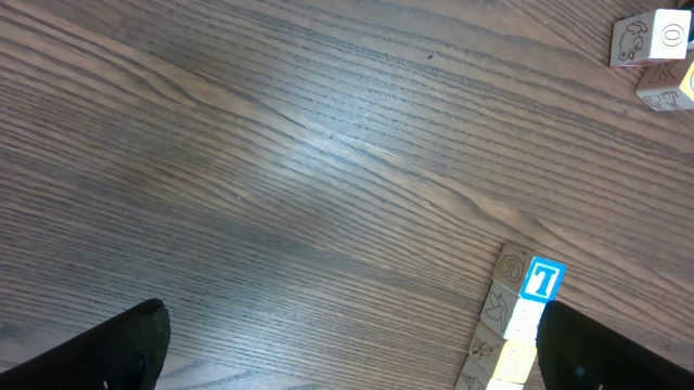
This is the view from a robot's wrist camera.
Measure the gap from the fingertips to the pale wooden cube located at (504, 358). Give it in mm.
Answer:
approx. 197 millimetres
